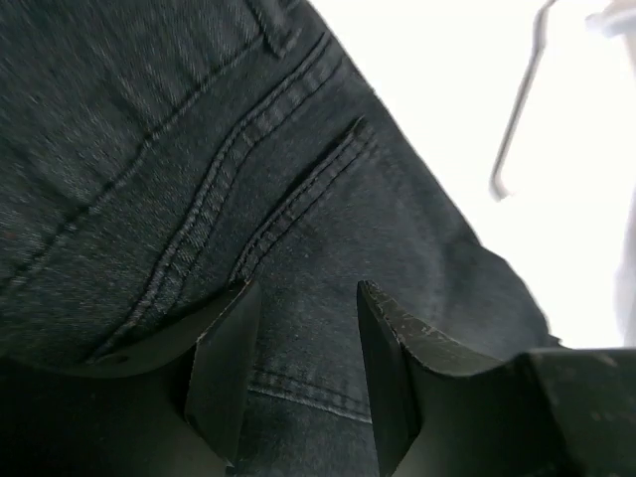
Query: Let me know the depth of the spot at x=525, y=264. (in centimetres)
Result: 35.6
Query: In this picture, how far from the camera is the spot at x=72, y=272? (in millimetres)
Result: 109
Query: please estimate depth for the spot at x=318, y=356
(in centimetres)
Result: 17.0
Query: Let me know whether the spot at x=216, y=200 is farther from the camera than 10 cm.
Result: Yes.
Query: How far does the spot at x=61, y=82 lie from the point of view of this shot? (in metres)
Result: 0.109
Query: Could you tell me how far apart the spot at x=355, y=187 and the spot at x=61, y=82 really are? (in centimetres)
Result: 12.4
